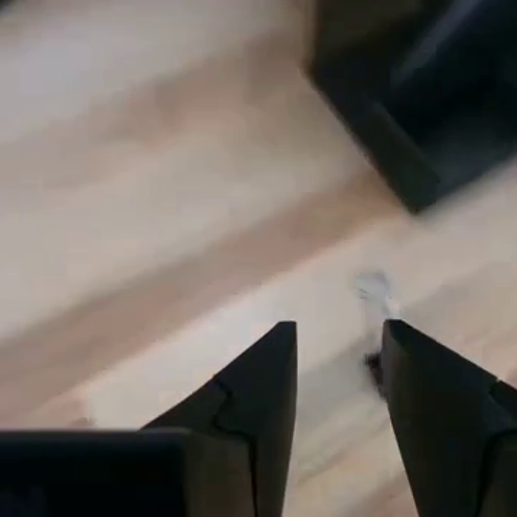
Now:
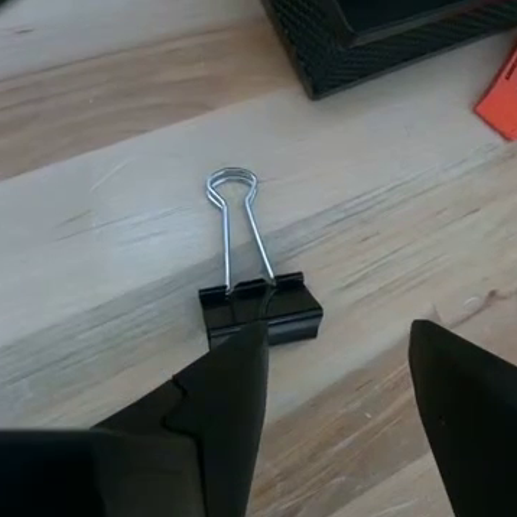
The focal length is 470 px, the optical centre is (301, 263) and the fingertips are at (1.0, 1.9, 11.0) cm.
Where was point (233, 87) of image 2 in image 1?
[360, 217]
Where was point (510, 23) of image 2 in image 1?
out of view
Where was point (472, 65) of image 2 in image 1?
out of view
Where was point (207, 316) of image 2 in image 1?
[374, 374]
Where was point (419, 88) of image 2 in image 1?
[487, 194]
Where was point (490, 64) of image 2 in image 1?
out of view
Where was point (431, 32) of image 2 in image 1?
[488, 159]
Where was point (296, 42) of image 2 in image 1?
[402, 184]
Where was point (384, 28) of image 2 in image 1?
[459, 171]
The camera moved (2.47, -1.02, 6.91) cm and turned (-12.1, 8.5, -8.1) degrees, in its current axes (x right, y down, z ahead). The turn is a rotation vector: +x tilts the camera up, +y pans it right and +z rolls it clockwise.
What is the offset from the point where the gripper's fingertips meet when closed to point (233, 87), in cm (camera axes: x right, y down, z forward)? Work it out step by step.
Same point in image 1: (360, 217)
Lens distortion: small
Corrected for the turn = (360, 217) rotated by (12.1, -8.5, 8.1) degrees = (304, 118)
Shift in x = 304 - 233 = 71 px
Pixels from centre = 304 - 301 = 3 px
Depth = (focal length · move right - pixels from centre · move ahead) / shift = (470 · 2.47 - 3 · 6.91) / 71 = (1160.9 - 20.73) / 71 = 1140.17 / 71 = 16.1 cm
Right of the camera = (x - centre x) · depth / focal length = (233 - 301) · 16.1 / 470 = -2.3 cm
Down from the camera = (y - centre y) · depth / focal length = (87 - 263) · 16.1 / 470 = -6.0 cm
Offset = (right, down, depth) - fingertips = (-2.3, -6.0, 16.1) - (1.0, 1.9, 11.0) = (-3.3, -7.9, 5.1) cm
Would the fingertips close on that exact spot? no
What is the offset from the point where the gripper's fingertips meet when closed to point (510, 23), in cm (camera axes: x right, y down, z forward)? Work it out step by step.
Same point in image 1: out of view, so can't triangulate
Estimated depth ≈ 17.9 cm
Right of the camera ≈ 8.1 cm
Down from the camera ≈ -9.3 cm
Offset = (right, down, depth) - fingertips = (8.1, -9.3, 17.9) - (1.0, 1.9, 11.0) = (7.1, -11.2, 6.9) cm
Would the fingertips close on that exact spot? no
